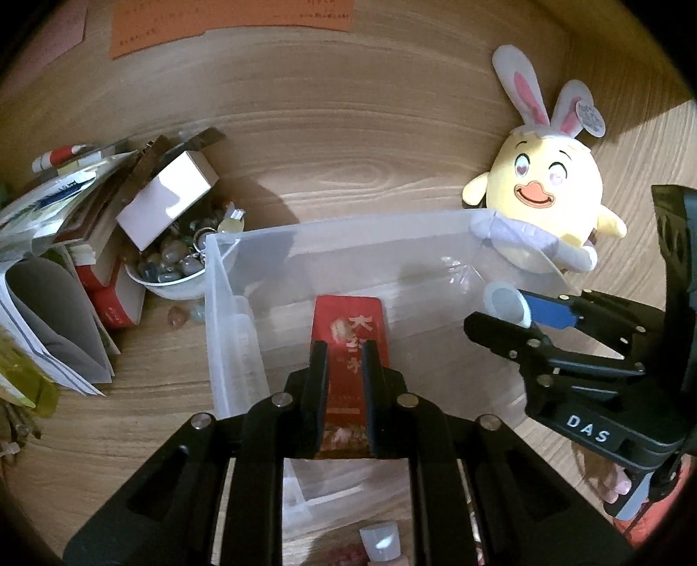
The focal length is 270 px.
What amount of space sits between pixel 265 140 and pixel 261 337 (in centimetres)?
16.9

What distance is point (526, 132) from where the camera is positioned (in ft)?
0.72

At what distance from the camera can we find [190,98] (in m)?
0.15

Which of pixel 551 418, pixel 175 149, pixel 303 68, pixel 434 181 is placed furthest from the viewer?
pixel 434 181

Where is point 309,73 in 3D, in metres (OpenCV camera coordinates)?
(-0.033, -0.177, 0.175)

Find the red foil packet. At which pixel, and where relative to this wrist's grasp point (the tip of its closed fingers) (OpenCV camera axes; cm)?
(349,331), offset (0.1, 0.2, 6.3)

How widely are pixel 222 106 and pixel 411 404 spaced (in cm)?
24.2

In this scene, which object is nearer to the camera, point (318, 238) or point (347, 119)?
point (318, 238)

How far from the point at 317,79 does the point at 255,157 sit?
0.09m

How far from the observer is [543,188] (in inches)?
8.38

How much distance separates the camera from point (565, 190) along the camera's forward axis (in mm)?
197

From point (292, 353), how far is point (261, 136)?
0.19 meters

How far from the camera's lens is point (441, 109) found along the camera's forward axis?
0.767 feet

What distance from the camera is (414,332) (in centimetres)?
21.2

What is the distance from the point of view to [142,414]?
0.13 m

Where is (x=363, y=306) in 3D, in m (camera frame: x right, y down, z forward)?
(0.013, 0.020, 0.215)

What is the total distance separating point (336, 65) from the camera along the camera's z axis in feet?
0.58

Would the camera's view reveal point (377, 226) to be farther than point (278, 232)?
Yes
